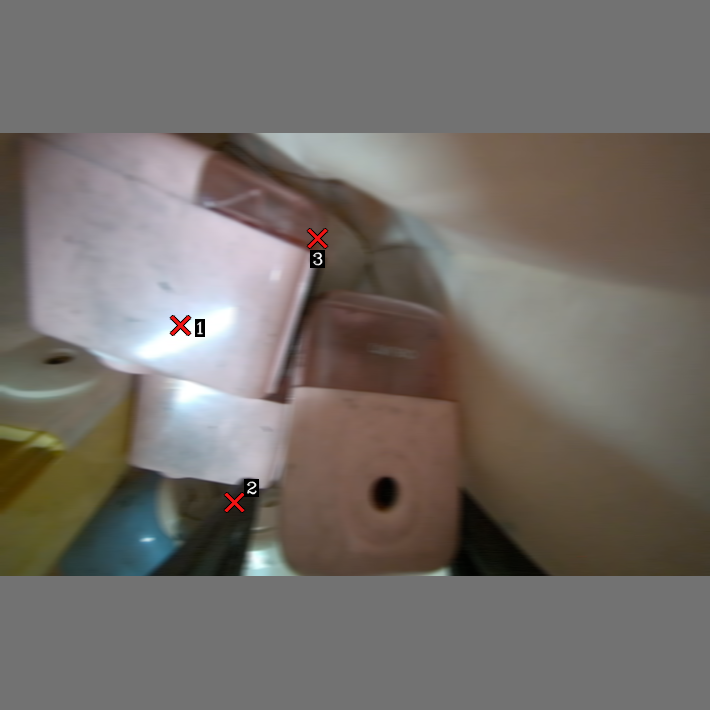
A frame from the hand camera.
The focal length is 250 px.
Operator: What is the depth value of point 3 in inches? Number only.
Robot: 3.0
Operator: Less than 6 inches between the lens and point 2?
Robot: Yes
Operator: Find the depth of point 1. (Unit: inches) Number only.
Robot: 3.0
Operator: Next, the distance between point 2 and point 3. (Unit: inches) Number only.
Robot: 3.2
